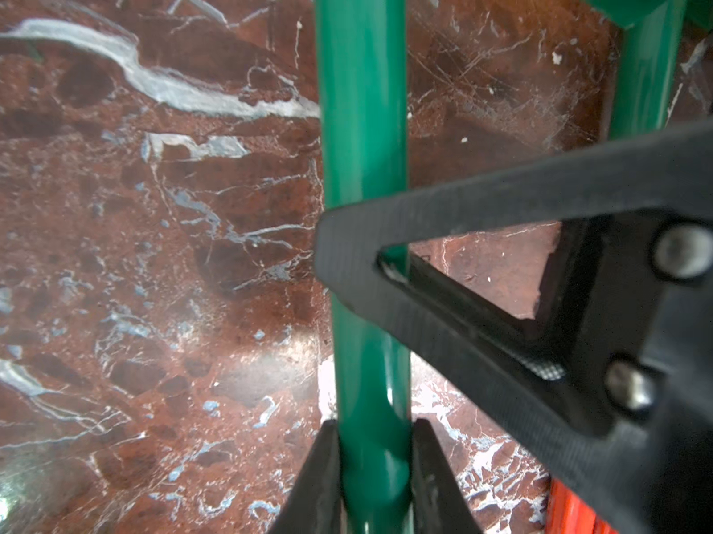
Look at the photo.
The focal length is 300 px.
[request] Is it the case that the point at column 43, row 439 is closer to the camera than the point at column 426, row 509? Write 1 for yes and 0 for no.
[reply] 0
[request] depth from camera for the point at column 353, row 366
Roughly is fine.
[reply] Roughly 80 millimetres from the viewpoint.
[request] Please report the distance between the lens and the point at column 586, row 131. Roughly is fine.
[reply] 158 millimetres from the camera.
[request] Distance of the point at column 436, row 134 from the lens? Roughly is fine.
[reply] About 141 millimetres from the camera.
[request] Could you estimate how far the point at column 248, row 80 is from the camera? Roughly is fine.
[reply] Roughly 121 millimetres from the viewpoint.
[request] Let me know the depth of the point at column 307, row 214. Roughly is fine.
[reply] 136 millimetres.
